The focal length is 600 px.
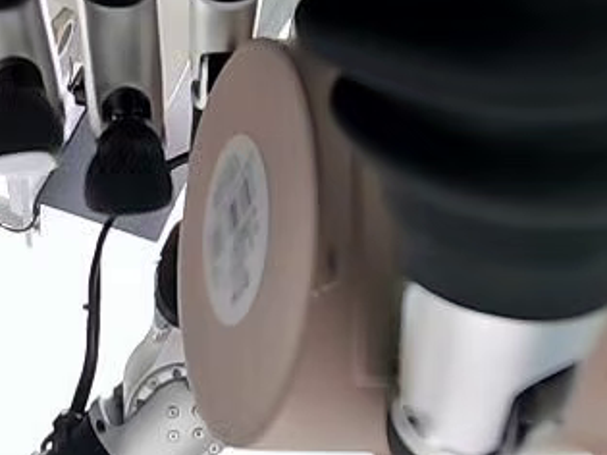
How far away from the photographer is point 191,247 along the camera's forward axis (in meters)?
0.125

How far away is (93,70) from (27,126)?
0.024 meters

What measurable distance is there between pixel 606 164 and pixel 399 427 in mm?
48

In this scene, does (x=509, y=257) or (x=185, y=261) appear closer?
(x=509, y=257)

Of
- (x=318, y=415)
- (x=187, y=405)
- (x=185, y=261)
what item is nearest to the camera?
(x=318, y=415)

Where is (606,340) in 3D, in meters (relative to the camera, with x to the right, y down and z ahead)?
(0.047, 0.018, 0.102)

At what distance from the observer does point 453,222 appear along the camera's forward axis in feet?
0.209

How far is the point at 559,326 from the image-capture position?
7.0 centimetres

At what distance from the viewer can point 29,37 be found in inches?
4.33

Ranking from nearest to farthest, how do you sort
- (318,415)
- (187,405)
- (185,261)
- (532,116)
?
1. (532,116)
2. (318,415)
3. (185,261)
4. (187,405)

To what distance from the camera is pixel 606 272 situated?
6.7cm

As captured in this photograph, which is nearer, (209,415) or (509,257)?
(509,257)

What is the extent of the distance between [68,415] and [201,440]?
88mm

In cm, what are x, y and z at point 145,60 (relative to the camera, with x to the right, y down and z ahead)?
(-3.3, -3.5, 12.4)

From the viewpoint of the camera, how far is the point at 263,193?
0.310 feet

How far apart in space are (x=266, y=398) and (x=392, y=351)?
0.81 inches

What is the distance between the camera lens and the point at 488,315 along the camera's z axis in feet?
0.230

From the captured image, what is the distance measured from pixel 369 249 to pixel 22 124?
70mm

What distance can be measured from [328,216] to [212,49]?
0.232 ft

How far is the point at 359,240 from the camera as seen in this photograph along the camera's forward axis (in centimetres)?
8.3

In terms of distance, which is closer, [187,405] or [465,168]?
[465,168]

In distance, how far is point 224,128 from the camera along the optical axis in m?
0.107

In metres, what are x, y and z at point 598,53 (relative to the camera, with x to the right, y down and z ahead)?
(0.023, -0.014, 0.052)
